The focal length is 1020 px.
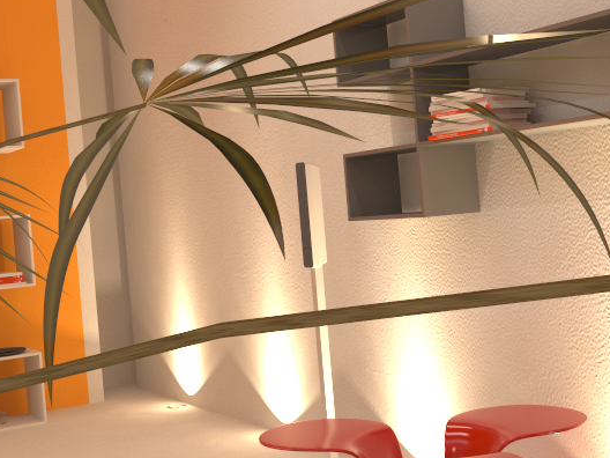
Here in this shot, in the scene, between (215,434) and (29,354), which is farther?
(29,354)

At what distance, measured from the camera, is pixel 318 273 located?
4.35 meters

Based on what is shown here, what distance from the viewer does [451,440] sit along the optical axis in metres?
3.10

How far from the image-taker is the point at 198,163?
19.0ft

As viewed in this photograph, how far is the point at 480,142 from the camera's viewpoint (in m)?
3.72

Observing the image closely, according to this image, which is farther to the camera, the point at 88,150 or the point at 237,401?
the point at 237,401

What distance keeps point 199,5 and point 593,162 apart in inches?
116

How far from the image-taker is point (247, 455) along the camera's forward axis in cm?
477

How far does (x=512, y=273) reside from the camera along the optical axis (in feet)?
11.9

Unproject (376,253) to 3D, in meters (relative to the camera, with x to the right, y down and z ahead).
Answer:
(0.30, 0.10, 4.34)

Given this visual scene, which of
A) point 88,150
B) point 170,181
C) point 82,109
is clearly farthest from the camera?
point 82,109

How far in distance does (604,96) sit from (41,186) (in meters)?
4.00

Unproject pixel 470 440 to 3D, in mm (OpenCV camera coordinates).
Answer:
(484, 618, 3055)

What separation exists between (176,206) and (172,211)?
62 mm

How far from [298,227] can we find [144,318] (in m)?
2.15

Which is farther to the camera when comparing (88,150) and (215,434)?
(215,434)

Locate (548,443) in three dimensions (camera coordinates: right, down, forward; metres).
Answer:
(0.82, 0.73, 3.56)

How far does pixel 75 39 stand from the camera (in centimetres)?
693

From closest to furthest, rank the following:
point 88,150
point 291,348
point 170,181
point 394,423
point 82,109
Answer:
point 88,150 → point 394,423 → point 291,348 → point 170,181 → point 82,109

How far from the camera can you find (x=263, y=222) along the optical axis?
204 inches

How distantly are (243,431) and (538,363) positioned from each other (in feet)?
6.98

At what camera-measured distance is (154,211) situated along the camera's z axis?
6.40 metres

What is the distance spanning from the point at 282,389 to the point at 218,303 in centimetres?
77
